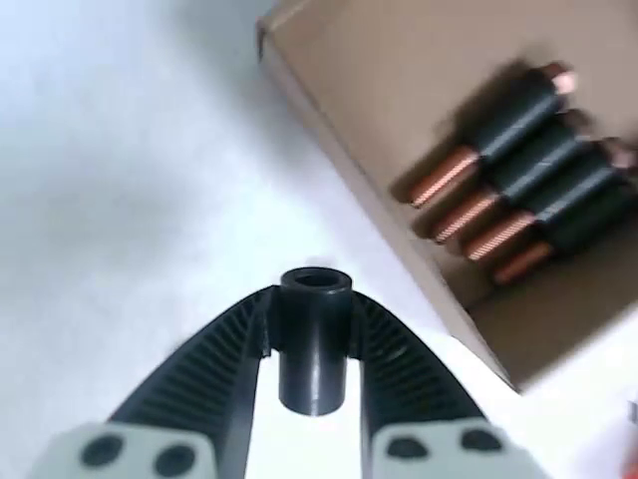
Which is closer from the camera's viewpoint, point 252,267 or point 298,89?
point 298,89

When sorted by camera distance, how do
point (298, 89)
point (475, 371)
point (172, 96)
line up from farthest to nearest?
point (475, 371) → point (172, 96) → point (298, 89)

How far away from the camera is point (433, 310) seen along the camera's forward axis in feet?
0.671

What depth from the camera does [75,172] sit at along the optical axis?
173 mm

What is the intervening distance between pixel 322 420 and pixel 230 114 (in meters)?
0.141

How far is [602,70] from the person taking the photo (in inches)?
7.39

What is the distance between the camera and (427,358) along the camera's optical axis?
102mm

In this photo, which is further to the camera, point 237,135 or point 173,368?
point 237,135

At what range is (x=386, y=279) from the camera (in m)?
0.199

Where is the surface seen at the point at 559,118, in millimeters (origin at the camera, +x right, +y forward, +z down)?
(91, 176, -47)

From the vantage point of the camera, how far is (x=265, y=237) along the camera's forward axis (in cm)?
18.8

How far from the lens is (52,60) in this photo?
0.164m

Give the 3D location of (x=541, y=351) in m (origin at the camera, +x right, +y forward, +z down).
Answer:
(0.077, 0.163, 0.041)

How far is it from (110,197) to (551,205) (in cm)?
17.6

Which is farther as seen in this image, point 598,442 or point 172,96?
point 598,442

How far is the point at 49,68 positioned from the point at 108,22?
0.090 feet

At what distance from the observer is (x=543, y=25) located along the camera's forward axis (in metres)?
0.181

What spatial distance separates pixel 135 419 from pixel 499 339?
0.462 feet

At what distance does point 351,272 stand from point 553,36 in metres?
0.127

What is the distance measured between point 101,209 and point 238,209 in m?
0.053

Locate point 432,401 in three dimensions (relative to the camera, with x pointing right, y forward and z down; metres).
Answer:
(0.020, 0.088, 0.032)

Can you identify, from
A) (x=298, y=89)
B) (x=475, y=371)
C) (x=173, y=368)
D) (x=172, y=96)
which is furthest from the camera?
(x=475, y=371)

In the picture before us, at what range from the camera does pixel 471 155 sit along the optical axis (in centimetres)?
17.6
